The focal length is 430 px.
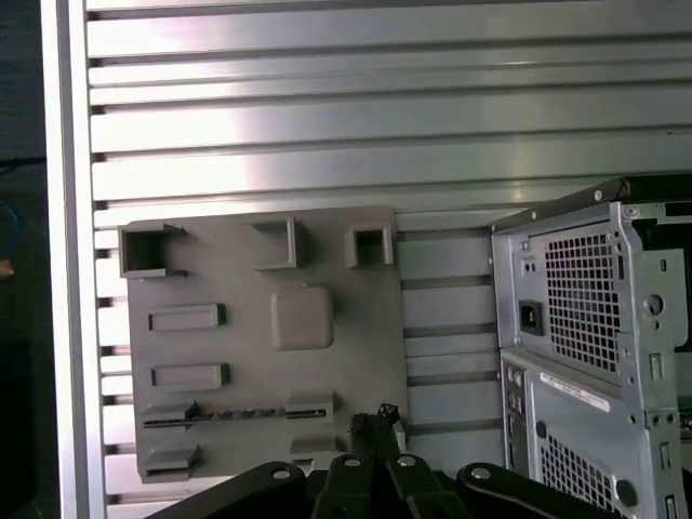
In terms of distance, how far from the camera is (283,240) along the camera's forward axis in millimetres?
344

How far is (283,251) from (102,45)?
231 mm

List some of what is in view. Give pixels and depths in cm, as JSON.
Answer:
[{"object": "thin dark strip", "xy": [233, 413], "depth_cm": 33.4}]

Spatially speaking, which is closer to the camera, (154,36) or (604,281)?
(604,281)

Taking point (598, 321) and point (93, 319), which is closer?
point (598, 321)

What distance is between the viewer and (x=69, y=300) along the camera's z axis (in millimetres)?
347

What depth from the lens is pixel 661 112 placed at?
0.361 m

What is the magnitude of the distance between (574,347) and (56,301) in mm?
385

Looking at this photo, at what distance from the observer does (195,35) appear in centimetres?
35.5

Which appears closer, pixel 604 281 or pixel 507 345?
pixel 604 281

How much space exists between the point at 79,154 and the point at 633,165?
463 millimetres

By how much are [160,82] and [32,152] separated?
1130mm

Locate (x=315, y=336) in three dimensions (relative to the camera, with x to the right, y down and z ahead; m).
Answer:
(-0.014, 0.034, 0.204)

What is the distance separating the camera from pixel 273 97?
35.5 centimetres

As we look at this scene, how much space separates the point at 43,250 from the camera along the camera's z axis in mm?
1182

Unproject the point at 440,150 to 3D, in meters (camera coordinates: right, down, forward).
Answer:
(0.080, -0.095, 0.356)

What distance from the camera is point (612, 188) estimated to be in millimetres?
191

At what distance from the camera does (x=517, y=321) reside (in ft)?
1.103
